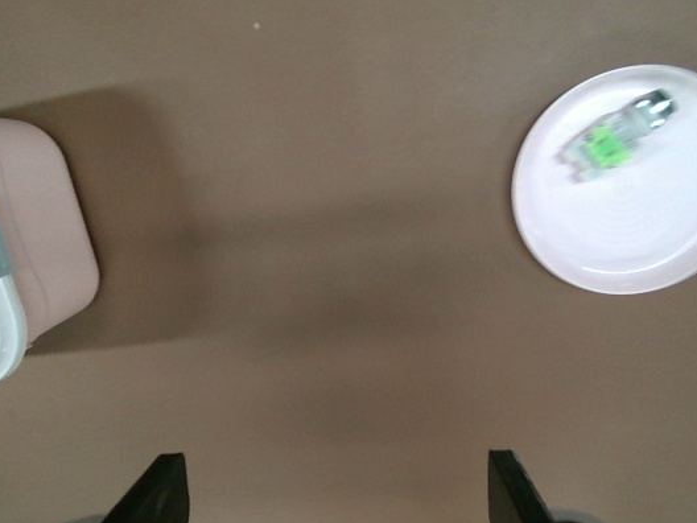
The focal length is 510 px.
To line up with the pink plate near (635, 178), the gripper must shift right.
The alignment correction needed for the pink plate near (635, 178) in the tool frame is 235 mm right and 109 mm up.
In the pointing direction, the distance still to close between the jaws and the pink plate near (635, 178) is 274 mm.
